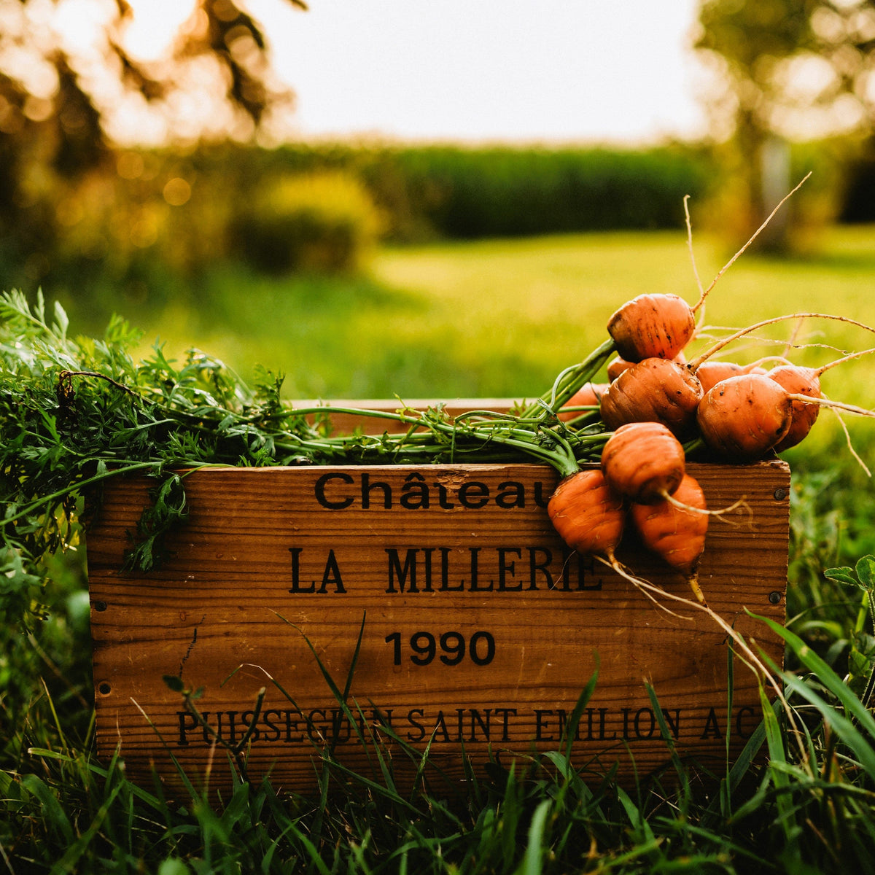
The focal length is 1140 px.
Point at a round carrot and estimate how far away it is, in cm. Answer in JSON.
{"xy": [677, 529], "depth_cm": 50.9}
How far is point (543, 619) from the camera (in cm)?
55.0
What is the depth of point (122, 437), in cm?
53.1
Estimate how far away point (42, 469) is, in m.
0.521
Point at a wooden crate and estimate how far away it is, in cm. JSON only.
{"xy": [417, 620], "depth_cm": 54.8}
